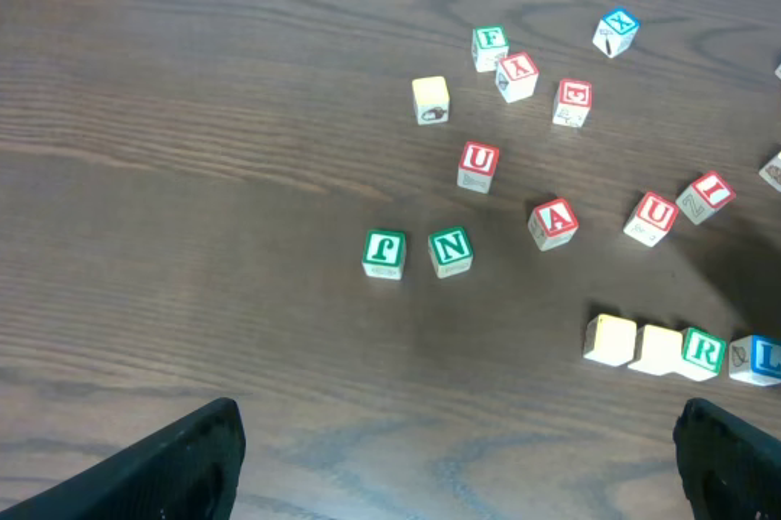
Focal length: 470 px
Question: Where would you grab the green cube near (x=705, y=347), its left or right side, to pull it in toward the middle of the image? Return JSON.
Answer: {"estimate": "left"}

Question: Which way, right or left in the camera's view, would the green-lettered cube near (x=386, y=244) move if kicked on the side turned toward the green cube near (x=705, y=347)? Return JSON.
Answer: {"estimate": "left"}

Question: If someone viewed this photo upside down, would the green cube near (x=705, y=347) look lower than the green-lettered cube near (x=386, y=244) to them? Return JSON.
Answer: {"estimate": "no"}

